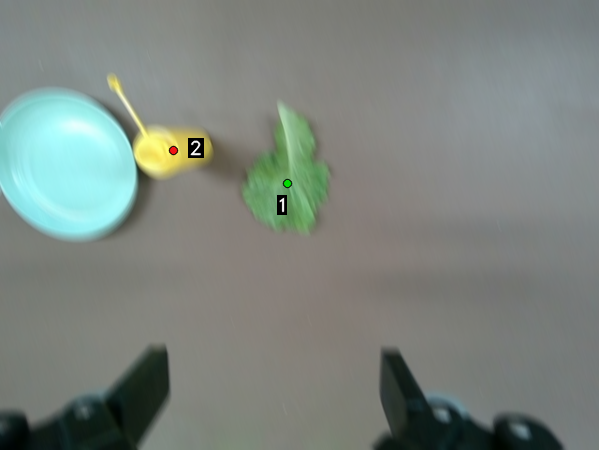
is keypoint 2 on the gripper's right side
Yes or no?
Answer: No
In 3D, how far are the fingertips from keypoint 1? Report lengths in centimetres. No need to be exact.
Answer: 36 centimeters
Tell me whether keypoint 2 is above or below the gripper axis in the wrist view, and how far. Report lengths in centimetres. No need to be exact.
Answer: 11 centimeters up
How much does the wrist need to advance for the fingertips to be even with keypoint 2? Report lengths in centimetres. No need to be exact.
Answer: 22 centimeters
